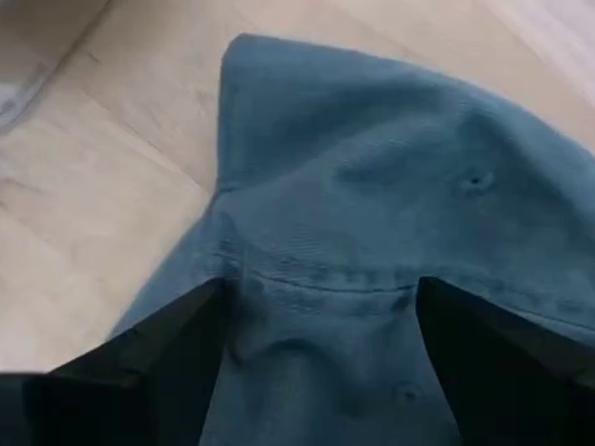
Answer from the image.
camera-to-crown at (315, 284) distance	4.6 inches
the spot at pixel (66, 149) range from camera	4.7 inches
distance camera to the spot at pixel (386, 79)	4.3 inches
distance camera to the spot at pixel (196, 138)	4.6 inches
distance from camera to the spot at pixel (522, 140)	4.4 inches
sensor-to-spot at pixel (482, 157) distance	4.5 inches
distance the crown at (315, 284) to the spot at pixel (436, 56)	2.9 inches
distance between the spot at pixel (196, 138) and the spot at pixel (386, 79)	2.2 inches
